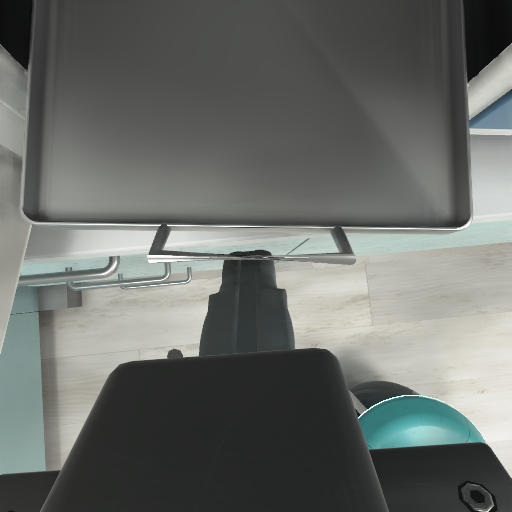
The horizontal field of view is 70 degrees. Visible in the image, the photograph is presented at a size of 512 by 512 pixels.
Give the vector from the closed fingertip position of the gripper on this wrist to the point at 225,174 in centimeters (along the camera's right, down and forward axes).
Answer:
(-1.2, -4.6, 1.5)

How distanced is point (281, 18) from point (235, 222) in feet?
0.363

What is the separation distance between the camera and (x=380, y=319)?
117.7cm

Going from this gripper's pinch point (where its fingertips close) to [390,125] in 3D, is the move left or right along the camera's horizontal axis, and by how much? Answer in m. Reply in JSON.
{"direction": "right", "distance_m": 0.072}

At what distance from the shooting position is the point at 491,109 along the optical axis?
222 mm

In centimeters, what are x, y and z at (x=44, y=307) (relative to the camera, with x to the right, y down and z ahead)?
(-60.2, 14.7, 104.3)

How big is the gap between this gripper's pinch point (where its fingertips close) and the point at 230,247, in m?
0.371

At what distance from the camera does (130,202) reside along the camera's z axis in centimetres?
18.0

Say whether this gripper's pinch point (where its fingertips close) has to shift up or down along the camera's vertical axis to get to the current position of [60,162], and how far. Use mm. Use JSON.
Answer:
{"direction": "up", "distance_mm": 51}

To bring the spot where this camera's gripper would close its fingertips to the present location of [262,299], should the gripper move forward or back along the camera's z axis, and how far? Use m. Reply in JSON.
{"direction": "back", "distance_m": 0.045}

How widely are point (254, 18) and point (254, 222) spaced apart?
10.8 centimetres

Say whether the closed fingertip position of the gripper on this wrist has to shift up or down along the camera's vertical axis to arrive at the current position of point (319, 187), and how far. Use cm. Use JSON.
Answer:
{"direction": "up", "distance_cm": 4.0}

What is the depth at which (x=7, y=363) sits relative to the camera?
88.4 centimetres

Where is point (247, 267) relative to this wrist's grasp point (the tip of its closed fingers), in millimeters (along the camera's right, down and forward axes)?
(-1, -1, -20)

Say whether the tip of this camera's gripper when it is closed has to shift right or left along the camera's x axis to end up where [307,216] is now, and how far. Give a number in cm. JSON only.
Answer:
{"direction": "right", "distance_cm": 2.9}

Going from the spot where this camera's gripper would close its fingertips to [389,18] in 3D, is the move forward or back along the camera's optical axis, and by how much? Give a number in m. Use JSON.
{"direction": "forward", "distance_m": 0.026}

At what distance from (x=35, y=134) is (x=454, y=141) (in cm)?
20.6

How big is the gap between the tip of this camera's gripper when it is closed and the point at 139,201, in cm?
6.4

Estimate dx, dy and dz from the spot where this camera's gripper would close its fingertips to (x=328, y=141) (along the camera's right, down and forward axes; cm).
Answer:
(4.0, -6.4, 1.8)

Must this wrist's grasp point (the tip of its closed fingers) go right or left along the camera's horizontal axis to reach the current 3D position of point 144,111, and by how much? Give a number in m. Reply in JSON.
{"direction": "left", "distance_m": 0.053}
